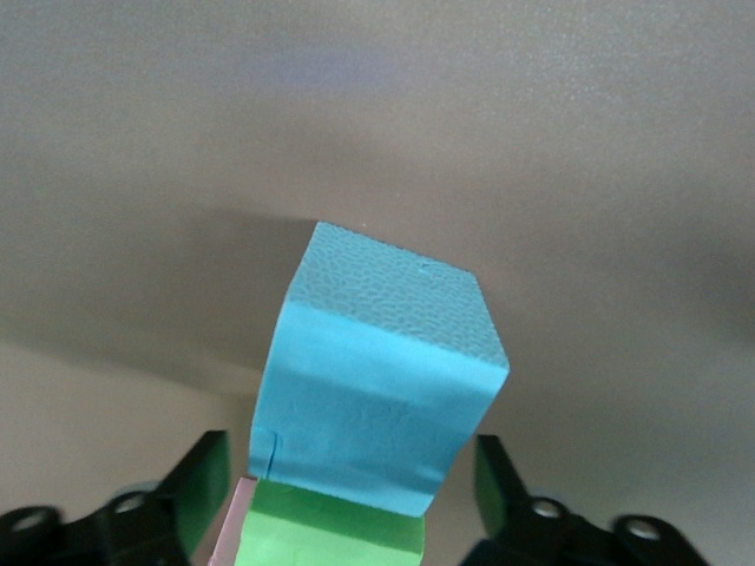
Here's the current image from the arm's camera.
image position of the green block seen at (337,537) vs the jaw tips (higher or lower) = lower
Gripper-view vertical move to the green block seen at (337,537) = down
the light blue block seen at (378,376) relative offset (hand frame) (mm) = right 10, up 45, back 49
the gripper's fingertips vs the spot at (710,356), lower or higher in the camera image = lower
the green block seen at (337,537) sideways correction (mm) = left 3
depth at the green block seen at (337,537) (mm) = 141
